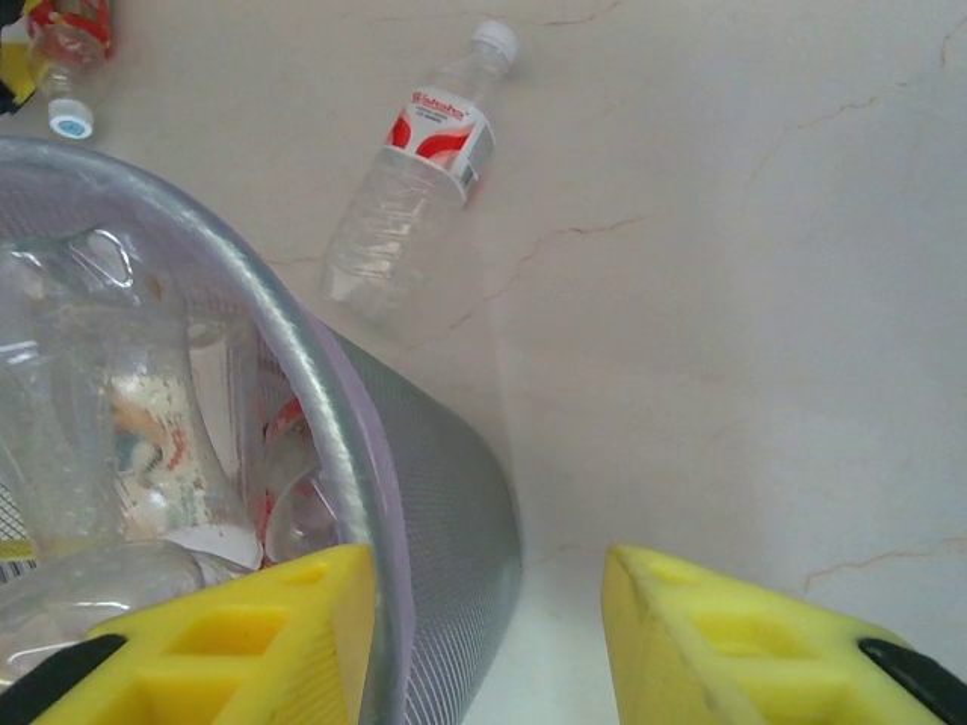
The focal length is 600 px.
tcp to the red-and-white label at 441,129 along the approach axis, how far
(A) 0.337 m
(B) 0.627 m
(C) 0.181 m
A
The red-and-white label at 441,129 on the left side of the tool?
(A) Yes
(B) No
A
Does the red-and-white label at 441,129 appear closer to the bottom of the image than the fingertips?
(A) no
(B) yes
A
